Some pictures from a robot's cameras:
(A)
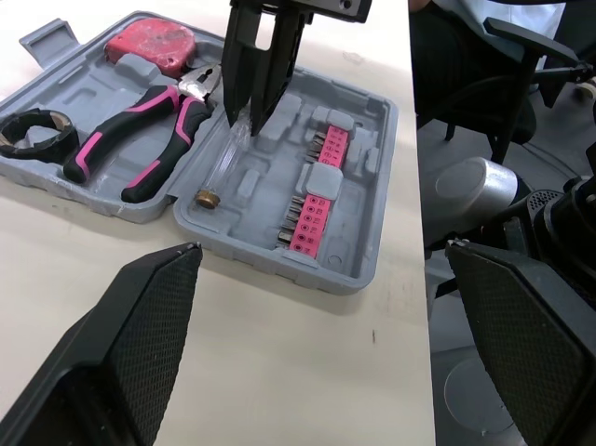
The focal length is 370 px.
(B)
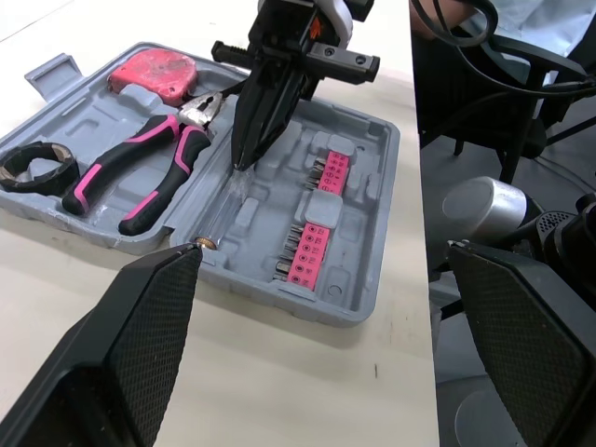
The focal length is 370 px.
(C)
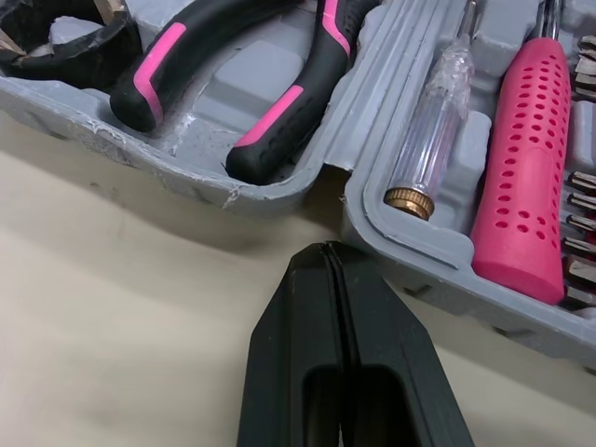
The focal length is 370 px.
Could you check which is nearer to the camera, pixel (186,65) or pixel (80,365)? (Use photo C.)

pixel (80,365)

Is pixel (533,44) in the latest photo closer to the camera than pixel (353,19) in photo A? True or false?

true

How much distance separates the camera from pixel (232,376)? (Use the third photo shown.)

around 8.5 cm

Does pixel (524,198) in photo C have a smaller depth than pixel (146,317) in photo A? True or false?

false

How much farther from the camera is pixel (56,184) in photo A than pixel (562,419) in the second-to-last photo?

13.8 cm

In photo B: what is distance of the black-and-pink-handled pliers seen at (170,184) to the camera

around 23.0 cm

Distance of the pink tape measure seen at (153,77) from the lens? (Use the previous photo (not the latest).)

around 29.4 cm

